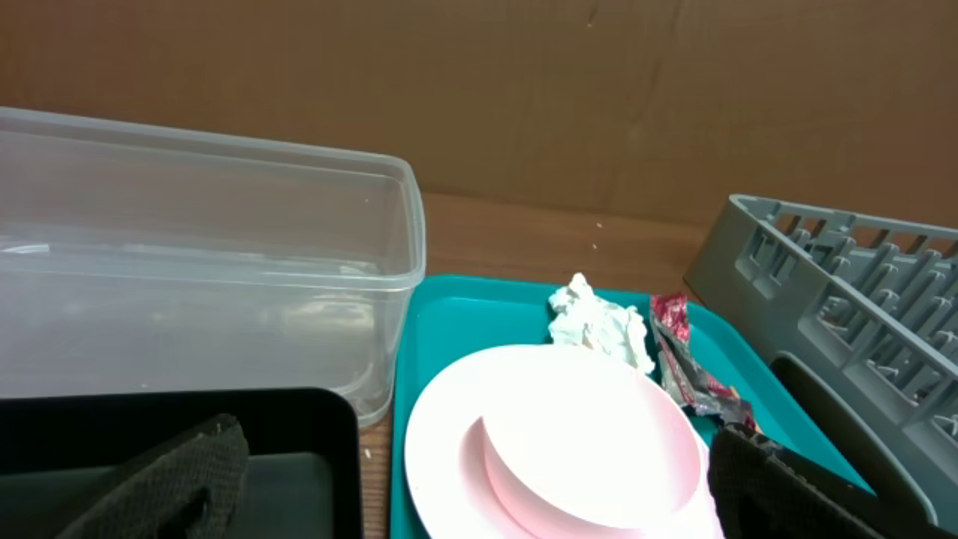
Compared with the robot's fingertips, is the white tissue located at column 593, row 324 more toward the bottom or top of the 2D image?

top

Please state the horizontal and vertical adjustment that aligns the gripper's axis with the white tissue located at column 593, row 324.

9 cm right, 13 cm down

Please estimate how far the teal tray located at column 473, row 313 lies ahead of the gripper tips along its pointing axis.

28 cm

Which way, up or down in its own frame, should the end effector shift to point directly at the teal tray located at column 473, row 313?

down

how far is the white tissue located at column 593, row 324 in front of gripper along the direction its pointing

25 cm

